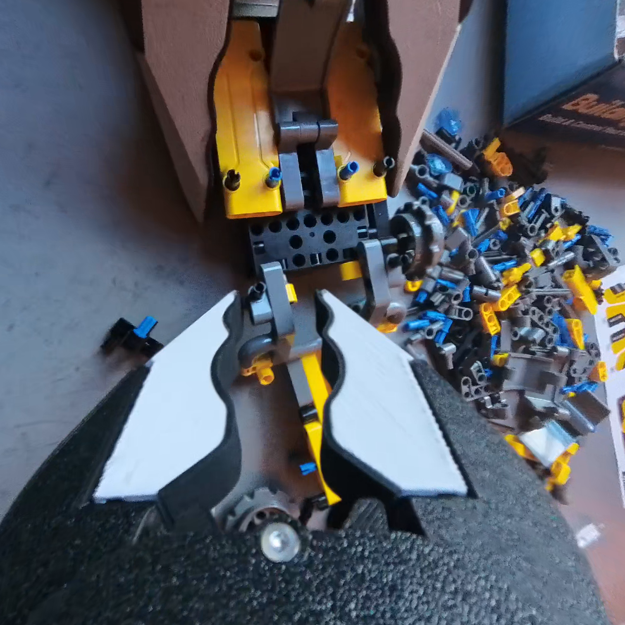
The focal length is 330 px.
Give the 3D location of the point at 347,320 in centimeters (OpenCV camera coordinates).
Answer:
(1.1, 0.3, 11.6)

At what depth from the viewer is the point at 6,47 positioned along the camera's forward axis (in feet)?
0.428

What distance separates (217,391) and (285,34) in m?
0.123

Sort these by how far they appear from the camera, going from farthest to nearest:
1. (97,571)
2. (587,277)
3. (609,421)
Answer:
(609,421)
(587,277)
(97,571)

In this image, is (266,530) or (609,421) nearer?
(266,530)

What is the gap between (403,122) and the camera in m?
0.138

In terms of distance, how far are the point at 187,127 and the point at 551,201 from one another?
0.231m

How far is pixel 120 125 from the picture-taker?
0.481 feet

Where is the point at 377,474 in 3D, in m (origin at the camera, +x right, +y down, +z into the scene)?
(0.012, 0.032, 0.066)

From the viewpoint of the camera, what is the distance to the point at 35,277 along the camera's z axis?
13.4 cm

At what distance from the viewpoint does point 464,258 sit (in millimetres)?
205

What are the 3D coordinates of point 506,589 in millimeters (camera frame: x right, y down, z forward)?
(27, 39, 48)

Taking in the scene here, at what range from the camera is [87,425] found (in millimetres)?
69

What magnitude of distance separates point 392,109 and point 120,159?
0.118 metres

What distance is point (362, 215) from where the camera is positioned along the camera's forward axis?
0.162 meters

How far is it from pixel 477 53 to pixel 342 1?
148mm

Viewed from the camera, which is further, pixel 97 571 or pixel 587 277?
pixel 587 277

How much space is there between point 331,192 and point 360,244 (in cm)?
2.7

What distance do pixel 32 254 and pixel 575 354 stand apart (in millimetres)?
312

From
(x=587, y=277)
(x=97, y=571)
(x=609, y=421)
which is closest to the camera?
(x=97, y=571)

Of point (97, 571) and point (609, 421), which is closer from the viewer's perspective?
point (97, 571)

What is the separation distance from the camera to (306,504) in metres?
0.180

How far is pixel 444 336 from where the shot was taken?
0.697 feet
